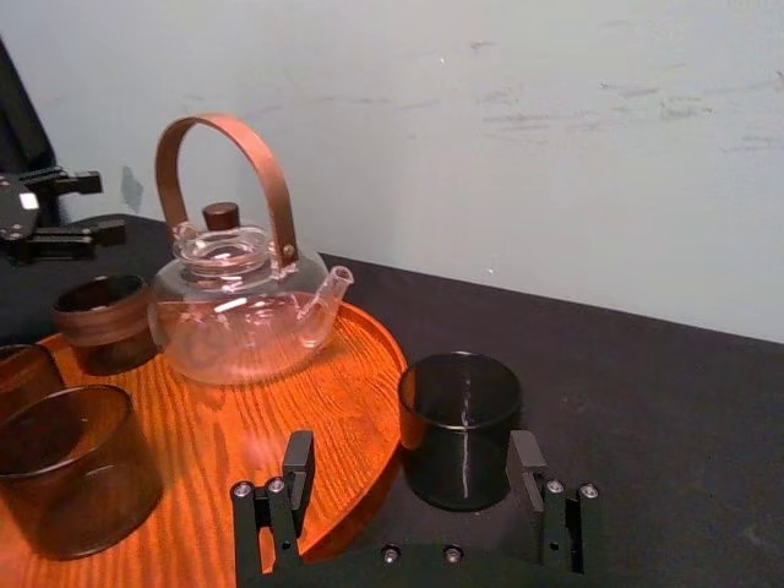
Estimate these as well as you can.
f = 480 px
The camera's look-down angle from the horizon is 26 degrees.
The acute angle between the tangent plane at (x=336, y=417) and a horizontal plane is 1 degree.
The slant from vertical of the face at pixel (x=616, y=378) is 90 degrees.
